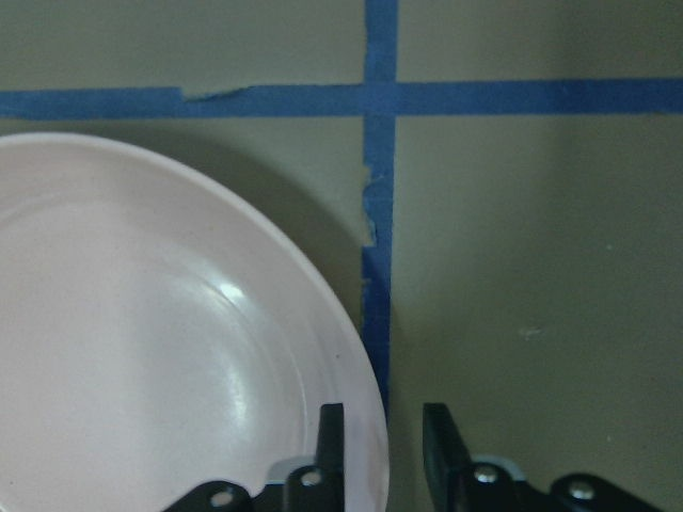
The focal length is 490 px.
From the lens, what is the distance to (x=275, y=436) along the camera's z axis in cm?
18.0

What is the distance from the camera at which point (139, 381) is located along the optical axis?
0.183 m

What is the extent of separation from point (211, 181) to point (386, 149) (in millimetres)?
56

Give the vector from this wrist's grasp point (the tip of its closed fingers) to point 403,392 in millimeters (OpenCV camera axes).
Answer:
(8, -11, 13)

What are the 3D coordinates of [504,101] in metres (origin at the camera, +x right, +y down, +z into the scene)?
(0.048, -0.047, 0.149)

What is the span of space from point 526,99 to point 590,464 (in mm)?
124

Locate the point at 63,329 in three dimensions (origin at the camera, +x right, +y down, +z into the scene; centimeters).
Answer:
(-10.3, 2.6, 18.2)

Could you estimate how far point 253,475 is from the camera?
0.185 m

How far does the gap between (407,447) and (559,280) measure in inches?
3.11

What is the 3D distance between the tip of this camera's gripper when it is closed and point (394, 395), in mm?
17

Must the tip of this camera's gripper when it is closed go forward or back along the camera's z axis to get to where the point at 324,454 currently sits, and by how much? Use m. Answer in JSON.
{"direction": "back", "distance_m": 0.034}

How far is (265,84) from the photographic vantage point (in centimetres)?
15.7

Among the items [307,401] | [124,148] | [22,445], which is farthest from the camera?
[22,445]

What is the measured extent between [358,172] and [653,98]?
8.9 cm

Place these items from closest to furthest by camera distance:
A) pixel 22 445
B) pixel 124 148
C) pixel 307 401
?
pixel 124 148 < pixel 307 401 < pixel 22 445

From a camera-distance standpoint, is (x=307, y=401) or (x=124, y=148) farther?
(x=307, y=401)

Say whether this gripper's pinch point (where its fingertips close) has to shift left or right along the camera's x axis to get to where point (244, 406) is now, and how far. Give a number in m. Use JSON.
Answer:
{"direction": "left", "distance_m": 0.049}

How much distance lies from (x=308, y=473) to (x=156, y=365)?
91 mm

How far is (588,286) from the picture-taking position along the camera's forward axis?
0.516 ft

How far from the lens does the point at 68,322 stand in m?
0.181

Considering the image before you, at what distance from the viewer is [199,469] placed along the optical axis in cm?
18.8

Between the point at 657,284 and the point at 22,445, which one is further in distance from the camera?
the point at 22,445

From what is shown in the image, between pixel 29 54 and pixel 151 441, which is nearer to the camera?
pixel 29 54

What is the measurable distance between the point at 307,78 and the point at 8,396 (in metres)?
0.166

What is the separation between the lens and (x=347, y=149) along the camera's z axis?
0.158 m

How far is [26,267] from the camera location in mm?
177

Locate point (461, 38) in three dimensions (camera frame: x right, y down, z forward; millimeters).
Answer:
(35, -65, 146)
